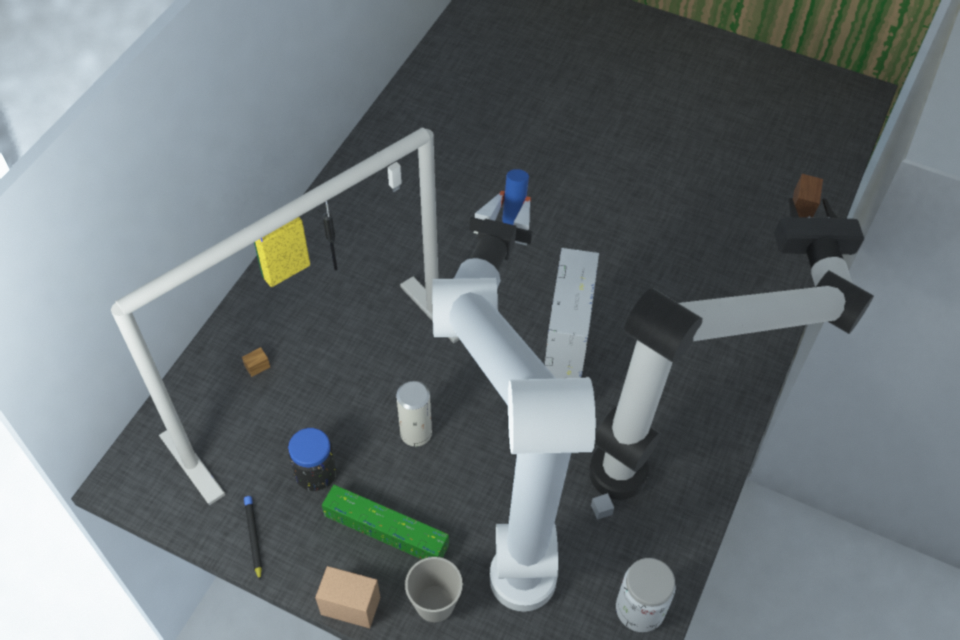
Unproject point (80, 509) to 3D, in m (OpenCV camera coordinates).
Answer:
(-0.668, 0.317, 1.830)

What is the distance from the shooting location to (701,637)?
242.8 cm

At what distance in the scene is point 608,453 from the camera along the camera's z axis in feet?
5.62

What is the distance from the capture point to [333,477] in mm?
1794

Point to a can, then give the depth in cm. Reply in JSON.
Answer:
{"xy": [414, 413], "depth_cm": 174.8}

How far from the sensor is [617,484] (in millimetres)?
1771

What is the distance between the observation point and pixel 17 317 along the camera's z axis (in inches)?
58.53

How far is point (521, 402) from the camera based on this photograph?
1136 mm

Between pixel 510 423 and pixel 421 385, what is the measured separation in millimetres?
593

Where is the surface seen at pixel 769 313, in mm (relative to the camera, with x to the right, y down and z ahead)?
(420, -9, 1586)

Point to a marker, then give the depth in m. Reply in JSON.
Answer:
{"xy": [253, 535], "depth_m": 1.740}

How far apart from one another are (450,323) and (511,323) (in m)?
0.55

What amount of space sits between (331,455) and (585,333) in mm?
449

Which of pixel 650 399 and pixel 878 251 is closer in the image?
pixel 650 399

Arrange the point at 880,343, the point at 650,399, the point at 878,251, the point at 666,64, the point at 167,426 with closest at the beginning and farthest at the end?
the point at 650,399, the point at 167,426, the point at 878,251, the point at 880,343, the point at 666,64

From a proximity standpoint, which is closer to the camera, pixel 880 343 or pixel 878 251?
pixel 878 251

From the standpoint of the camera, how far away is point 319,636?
2.42m

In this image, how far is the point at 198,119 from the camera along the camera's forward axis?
5.622 feet

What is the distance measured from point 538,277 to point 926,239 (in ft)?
2.21
